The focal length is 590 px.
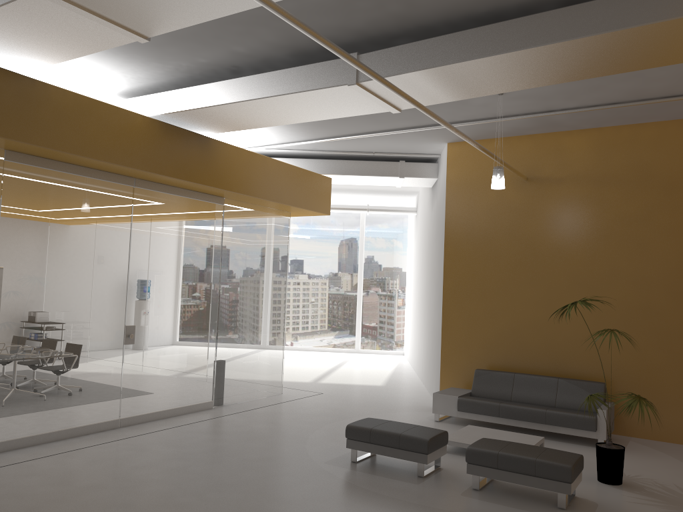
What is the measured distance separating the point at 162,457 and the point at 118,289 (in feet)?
7.64

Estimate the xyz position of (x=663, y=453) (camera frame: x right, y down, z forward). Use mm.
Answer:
(4088, 2512, 7513)

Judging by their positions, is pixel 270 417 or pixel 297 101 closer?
pixel 297 101

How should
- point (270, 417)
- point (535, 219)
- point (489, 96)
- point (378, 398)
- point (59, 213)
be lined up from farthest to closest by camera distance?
point (378, 398) → point (535, 219) → point (270, 417) → point (489, 96) → point (59, 213)

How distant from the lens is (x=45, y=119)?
6299 millimetres

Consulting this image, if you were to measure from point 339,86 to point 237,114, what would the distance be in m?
1.76

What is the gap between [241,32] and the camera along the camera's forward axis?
6.06 metres

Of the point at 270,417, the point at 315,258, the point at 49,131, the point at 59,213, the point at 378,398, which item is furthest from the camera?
the point at 315,258

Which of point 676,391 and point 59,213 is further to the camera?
point 676,391

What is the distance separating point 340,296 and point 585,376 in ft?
33.1

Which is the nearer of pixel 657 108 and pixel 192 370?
pixel 657 108

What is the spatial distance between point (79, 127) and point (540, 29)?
493 centimetres

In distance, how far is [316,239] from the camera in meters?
18.3

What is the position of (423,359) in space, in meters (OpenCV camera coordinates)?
(1.74, 2.18, 12.50)

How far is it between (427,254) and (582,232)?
417 centimetres

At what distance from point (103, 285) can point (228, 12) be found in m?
4.16

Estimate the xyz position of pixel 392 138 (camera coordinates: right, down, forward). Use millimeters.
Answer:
(862, -1989, 9995)

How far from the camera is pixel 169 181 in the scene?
26.4ft

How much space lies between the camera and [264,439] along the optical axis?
7.43 metres

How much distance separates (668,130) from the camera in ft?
27.5

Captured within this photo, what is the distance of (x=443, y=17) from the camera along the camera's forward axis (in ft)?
18.2

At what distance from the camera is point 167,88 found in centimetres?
790

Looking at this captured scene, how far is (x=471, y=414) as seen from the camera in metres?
8.54
